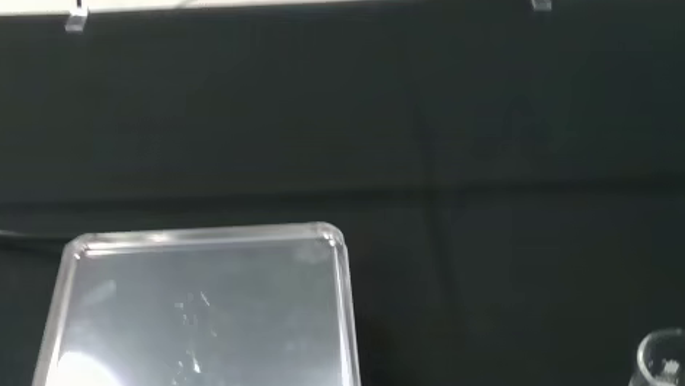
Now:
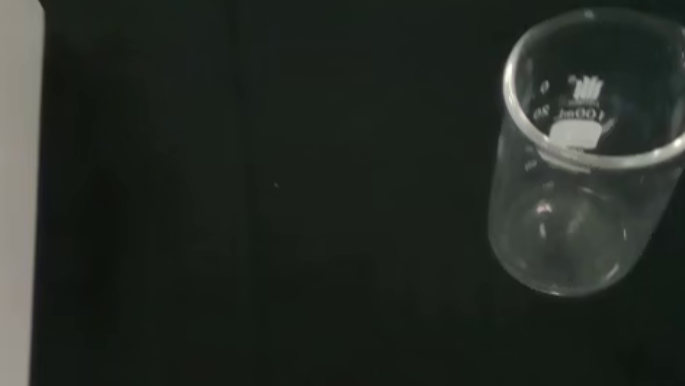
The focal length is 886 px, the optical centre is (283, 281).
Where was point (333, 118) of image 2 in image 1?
[518, 368]
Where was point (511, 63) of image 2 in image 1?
[641, 346]
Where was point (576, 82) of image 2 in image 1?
[666, 363]
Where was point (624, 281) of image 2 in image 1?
out of view
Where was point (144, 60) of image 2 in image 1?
[405, 324]
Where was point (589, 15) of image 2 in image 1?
[678, 331]
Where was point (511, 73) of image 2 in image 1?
[641, 355]
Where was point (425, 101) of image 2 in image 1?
[570, 364]
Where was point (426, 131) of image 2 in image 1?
[572, 381]
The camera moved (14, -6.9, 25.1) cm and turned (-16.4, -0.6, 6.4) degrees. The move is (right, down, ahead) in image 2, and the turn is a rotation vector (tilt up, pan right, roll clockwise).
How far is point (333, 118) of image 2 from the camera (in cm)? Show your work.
Match in image 1: (518, 368)
Lens distortion: small
With the camera's turn undone = (518, 368) rotated by (16.4, 0.6, -6.4) degrees = (526, 84)
Shift in x = 526 − 333 = 193 px
Pixels from centre = 526 − 283 = 243 px
Depth = (focal length × move right − pixels from centre × move ahead) / shift = (886 × 14 − 243 × 25.1) / 193 = (12404 − 6099.3) / 193 = 6304.7 / 193 = 32.7 cm
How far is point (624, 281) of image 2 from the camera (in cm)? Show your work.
Match in image 1: out of view, so can't triangulate
Depth by eye ≈ 28.7 cm
